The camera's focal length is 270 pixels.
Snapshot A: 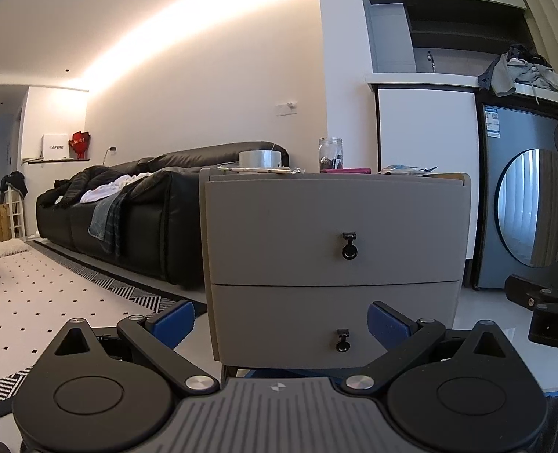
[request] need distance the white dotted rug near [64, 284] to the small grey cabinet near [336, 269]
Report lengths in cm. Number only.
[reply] 134.6
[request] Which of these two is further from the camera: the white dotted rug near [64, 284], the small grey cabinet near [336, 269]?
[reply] white dotted rug
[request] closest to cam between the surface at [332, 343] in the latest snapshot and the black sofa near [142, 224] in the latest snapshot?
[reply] surface at [332, 343] in the latest snapshot
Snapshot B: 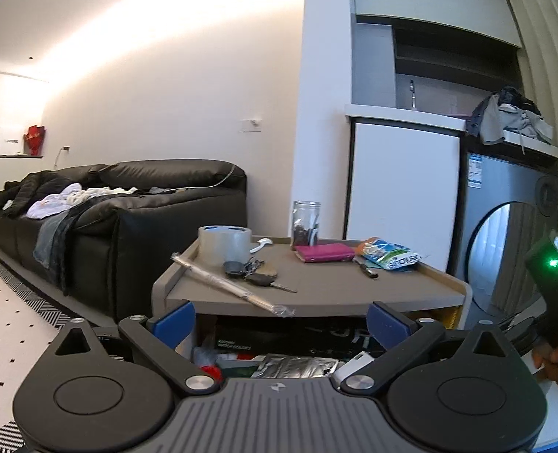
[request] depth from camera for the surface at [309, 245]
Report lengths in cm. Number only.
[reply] 53.4
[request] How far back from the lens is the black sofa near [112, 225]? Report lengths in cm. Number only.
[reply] 78.4
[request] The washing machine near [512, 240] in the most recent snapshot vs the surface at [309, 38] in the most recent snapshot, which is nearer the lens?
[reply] washing machine near [512, 240] in the most recent snapshot
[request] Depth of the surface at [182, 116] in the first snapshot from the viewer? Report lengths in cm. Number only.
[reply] 232.7
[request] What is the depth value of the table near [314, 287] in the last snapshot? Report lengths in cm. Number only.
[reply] 35.6
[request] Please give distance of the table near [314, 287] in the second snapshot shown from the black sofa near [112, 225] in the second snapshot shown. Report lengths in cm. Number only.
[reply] 73.8
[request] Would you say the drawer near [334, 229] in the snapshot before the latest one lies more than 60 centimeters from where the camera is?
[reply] no
